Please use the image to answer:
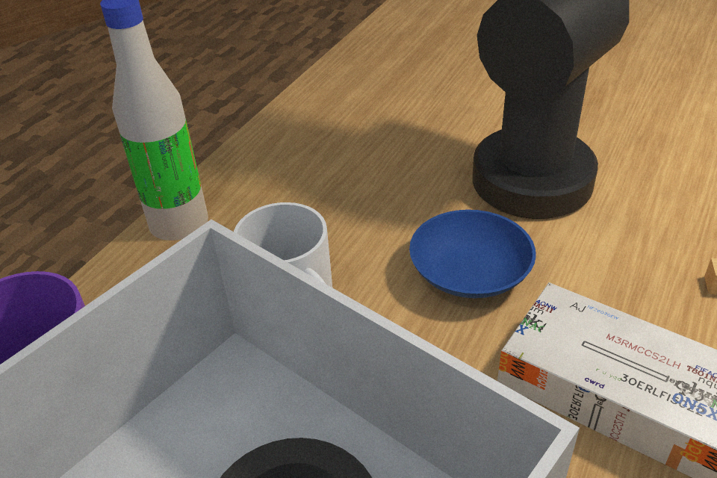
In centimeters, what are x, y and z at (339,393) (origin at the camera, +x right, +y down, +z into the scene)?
(-1.4, 11.7, 55.0)

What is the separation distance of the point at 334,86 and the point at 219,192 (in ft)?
0.803

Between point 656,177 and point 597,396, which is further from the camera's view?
point 656,177

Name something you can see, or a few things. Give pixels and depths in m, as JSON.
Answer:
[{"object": "bowl", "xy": [472, 253], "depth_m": 0.676}]

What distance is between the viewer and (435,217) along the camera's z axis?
2.230 ft

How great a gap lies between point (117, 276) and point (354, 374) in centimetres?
28.2

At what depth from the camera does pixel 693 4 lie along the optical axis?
106.4cm

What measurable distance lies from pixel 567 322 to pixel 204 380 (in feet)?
0.947

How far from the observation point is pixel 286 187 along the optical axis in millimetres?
771

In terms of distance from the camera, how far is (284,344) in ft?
1.856

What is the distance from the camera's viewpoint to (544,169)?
0.702 m

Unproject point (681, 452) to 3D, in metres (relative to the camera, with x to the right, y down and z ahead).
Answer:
(0.219, 0.145, 0.492)

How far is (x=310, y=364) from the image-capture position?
55.5 centimetres

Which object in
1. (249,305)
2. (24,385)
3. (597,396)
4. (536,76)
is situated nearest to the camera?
(24,385)

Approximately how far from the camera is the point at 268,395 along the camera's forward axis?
1.855ft

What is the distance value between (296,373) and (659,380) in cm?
27.0

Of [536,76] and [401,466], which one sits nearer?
[401,466]

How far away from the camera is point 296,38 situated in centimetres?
258.4
